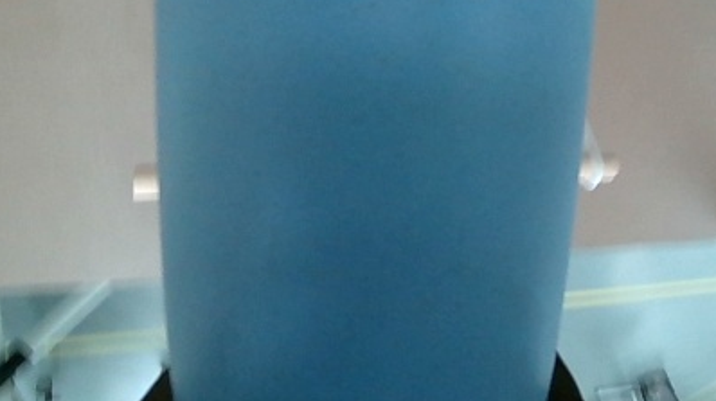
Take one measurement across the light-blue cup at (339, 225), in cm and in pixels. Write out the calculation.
Physical size ~ 6.3 cm
Edge pixels: (161, 225), (572, 225)
Apparent size = 572 - 161 = 411 px
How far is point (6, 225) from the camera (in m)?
0.604
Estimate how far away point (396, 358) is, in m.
0.095
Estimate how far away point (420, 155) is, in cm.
9.0
